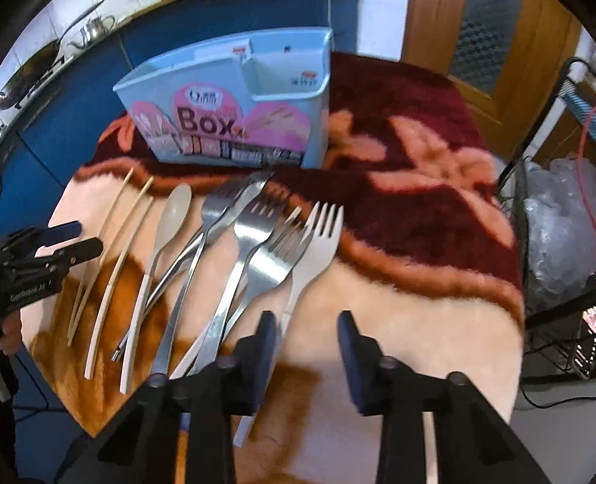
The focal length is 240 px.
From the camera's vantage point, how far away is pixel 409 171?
0.198 meters

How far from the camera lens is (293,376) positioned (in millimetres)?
123

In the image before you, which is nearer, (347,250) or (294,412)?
(294,412)

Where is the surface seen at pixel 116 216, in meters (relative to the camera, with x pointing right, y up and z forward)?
(-0.182, 0.029, 0.191)

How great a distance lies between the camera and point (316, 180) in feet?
0.608

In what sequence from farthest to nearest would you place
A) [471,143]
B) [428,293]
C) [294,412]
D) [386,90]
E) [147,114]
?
[386,90] → [471,143] → [147,114] → [428,293] → [294,412]

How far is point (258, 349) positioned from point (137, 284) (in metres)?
0.132

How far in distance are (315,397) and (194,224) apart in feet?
0.489

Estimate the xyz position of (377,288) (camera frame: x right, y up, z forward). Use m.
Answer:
(0.050, -0.029, 0.142)

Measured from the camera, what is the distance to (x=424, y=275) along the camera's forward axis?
14.3 cm

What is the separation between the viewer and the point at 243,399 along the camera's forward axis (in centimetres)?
6.4

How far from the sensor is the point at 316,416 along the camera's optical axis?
11.0cm

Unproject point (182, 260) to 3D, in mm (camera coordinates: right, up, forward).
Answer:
(-83, -12, 158)

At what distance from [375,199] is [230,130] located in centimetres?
12.3

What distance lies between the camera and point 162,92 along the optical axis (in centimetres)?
13.8

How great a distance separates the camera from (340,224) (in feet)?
0.526

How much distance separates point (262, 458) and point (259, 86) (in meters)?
0.280

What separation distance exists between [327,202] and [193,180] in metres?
0.122

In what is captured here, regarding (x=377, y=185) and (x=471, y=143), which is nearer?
(x=377, y=185)

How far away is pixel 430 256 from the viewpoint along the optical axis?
14.9cm

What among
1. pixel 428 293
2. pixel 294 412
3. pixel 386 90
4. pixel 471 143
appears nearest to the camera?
pixel 294 412

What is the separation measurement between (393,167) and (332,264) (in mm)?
122
